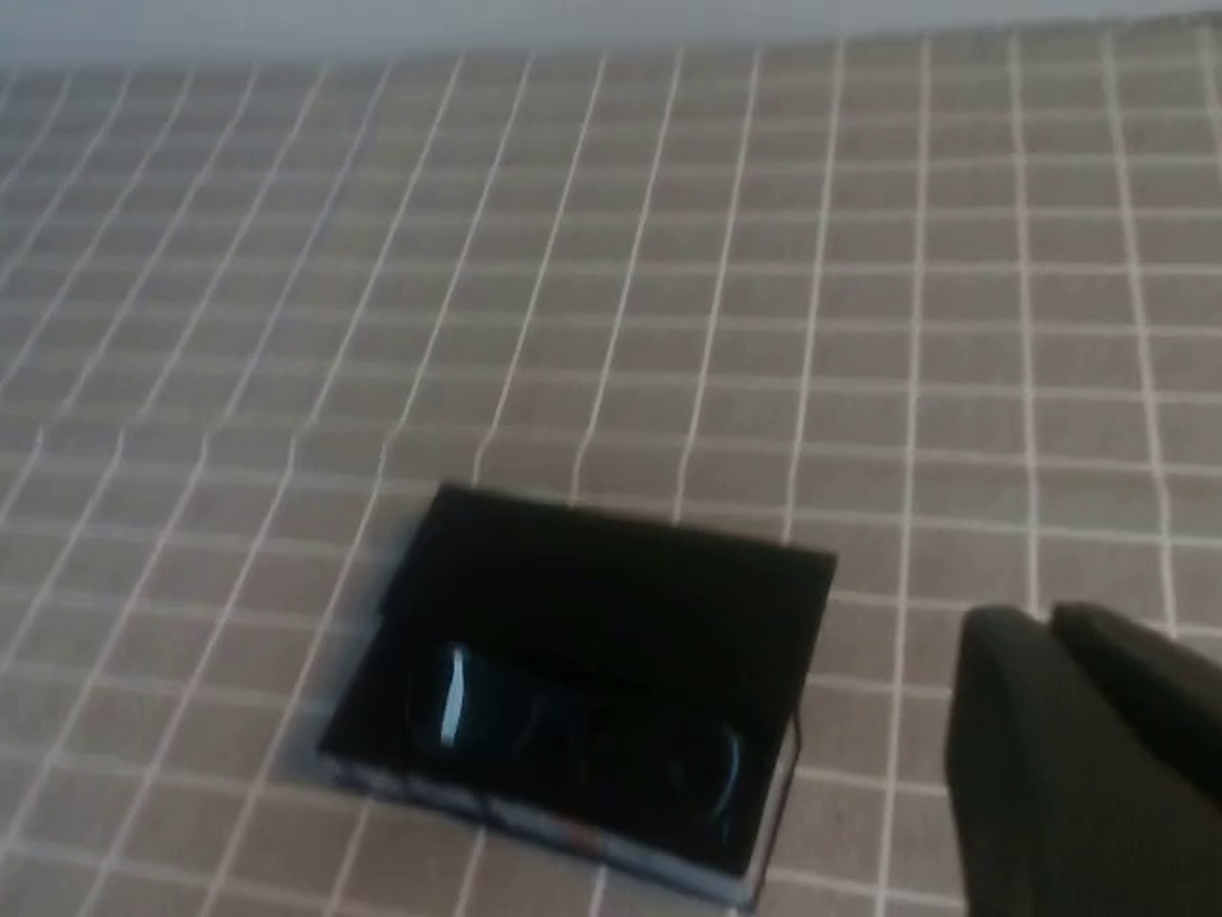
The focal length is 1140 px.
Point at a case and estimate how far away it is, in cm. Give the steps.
Location: (621, 583)
Endpoints: (517, 835), (616, 512)
Apparent span = √((616 − 517)² + (835 − 512)²) = 338 px
Real span ≈ 12.8 cm
Distance from the camera = focal length × real span ÷ apparent span = 1140 × 12.8 ÷ 338 = 43.2 cm
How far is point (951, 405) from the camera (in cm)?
50.7
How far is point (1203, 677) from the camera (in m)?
0.101
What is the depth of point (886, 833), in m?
0.402
